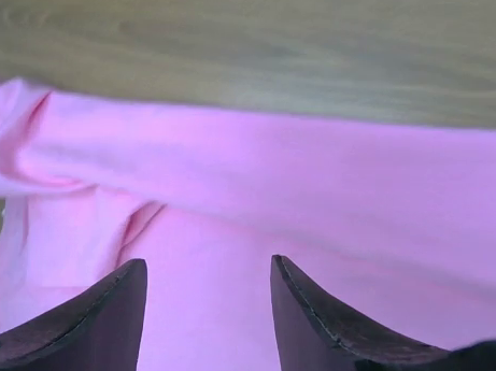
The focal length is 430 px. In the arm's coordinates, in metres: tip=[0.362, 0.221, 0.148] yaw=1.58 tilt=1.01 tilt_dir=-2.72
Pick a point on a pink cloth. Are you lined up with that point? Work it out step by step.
Pink cloth: at (307, 176)
Where the gripper would land, going straight down: (322, 245)
Gap right in the image ≈ -0.008 m
Gap up in the image ≈ 0.040 m
Image right, in the arm's axes = (cos(yaw), sin(yaw)) = (cos(1.58), sin(1.58)) = (-0.009, 1.000)
Image up, in the arm's axes = (-sin(yaw), cos(yaw)) = (-1.000, -0.009)
Move = gap right × image right + gap up × image up = -0.008 × (-0.009, 1.000) + 0.040 × (-1.000, -0.009) = (-0.040, -0.008) m
Goal = tip + move = (0.362, 0.221) + (-0.040, -0.008) = (0.322, 0.213) m
Length of the move = √((-0.040)² + (-0.008)²) = 0.041 m
Lined up (within 0.02 m)? 0.041 ≥ 0.02, so no
